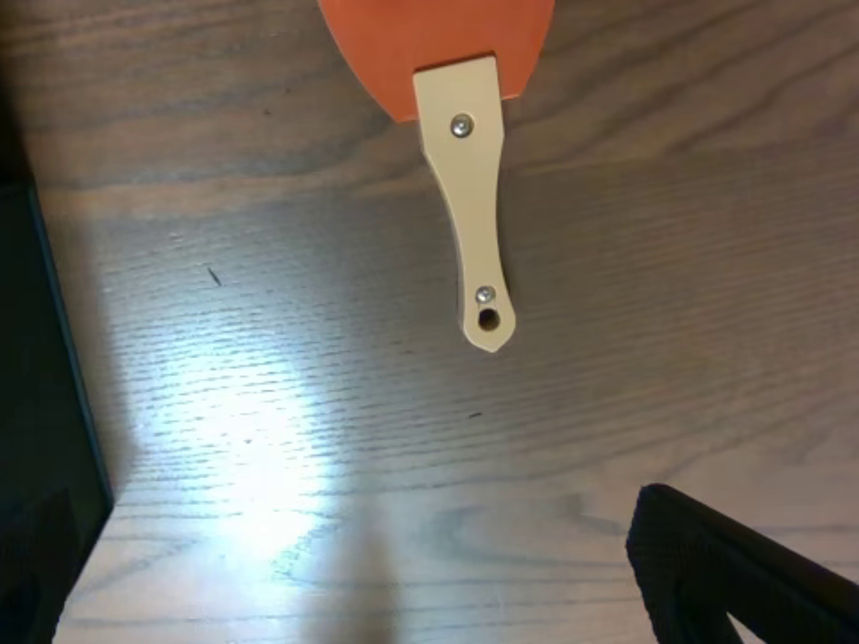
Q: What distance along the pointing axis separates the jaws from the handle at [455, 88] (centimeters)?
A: 17.8
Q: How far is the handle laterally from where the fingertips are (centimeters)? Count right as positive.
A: 4.1
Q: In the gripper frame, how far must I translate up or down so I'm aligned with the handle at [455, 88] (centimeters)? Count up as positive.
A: 5.9
